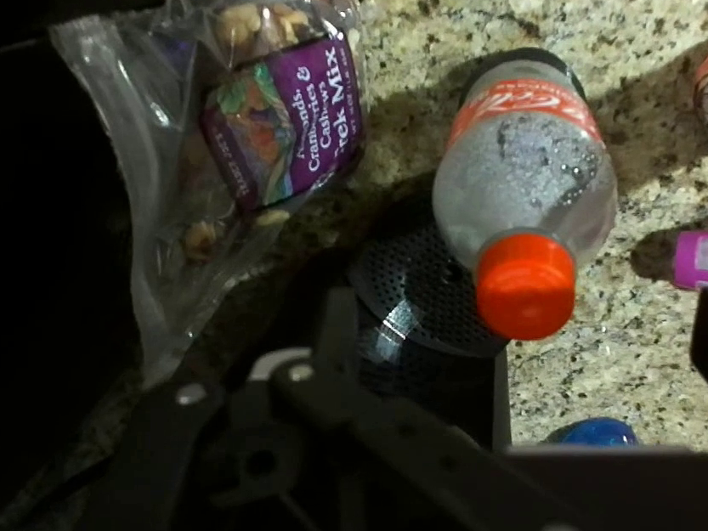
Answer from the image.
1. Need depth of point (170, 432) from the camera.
The depth is 10.1 centimetres.
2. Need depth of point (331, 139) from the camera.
The depth is 32.7 centimetres.
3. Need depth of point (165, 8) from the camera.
The depth is 24.9 centimetres.
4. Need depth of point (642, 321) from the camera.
The depth is 41.9 centimetres.
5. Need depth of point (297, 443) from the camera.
The depth is 11.5 centimetres.
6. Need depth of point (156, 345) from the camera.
The depth is 27.4 centimetres.
